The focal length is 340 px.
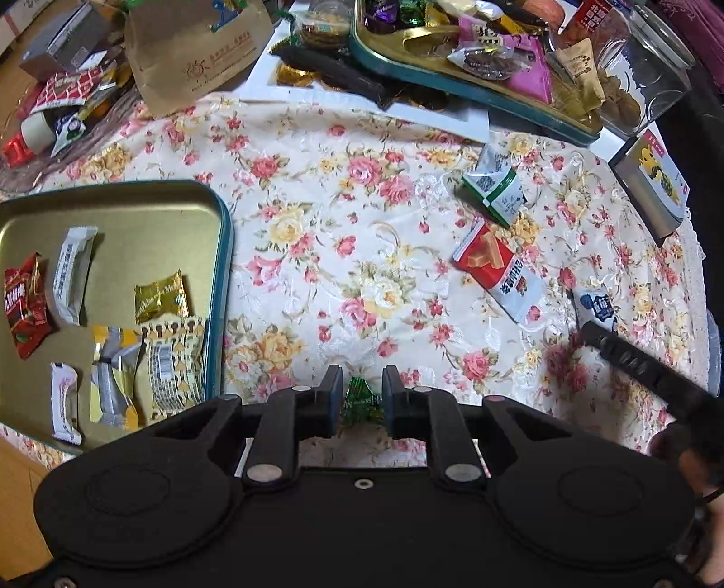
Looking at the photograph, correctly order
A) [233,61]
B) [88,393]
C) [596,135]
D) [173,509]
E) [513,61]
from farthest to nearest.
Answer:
[596,135] → [233,61] → [513,61] → [88,393] → [173,509]

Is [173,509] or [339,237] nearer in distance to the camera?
[173,509]

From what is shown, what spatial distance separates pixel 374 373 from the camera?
22.9 centimetres

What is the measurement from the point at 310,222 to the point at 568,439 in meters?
0.22

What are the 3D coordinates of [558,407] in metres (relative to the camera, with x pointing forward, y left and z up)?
(0.241, -0.163, -0.095)

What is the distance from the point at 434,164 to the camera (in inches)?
10.52

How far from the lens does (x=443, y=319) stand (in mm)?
245

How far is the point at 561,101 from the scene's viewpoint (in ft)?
0.90

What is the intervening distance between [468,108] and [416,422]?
291mm

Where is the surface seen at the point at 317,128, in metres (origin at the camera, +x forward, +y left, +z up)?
(0.255, 0.040, 0.138)

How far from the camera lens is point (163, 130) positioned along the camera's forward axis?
0.23m

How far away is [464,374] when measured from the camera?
23.7cm

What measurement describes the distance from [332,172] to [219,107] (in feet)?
0.40

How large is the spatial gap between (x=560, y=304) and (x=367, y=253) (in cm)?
17.2

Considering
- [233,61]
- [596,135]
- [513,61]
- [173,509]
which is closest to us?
[173,509]

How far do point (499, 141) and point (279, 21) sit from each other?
0.27 m

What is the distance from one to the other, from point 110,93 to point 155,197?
14.3 centimetres

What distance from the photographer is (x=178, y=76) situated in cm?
21.7

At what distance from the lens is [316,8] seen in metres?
0.25

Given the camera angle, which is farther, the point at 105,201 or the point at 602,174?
the point at 602,174

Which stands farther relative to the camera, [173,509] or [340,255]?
[340,255]

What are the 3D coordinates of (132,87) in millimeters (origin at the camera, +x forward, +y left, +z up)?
(225, 229, 203)

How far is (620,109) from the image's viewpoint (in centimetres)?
30.6
